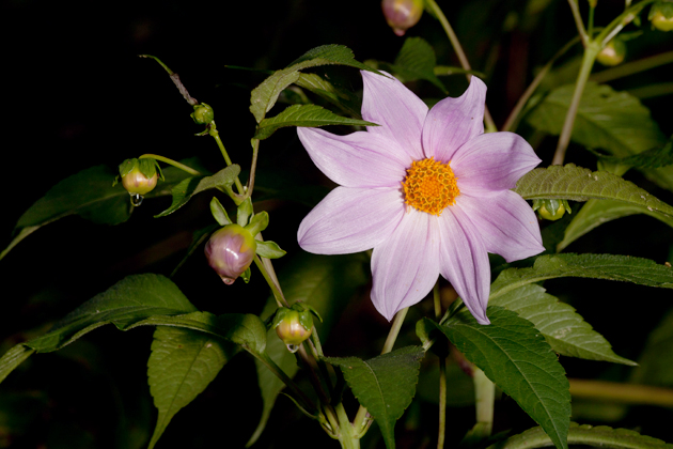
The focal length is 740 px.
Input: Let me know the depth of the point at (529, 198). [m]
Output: 0.297
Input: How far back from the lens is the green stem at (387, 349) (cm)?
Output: 29.5
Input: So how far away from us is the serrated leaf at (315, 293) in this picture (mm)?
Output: 371
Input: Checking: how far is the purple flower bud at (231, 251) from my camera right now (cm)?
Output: 26.0
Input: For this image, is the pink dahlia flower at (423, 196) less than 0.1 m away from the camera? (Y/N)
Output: N
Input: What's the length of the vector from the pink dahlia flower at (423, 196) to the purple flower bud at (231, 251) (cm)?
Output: 9.6
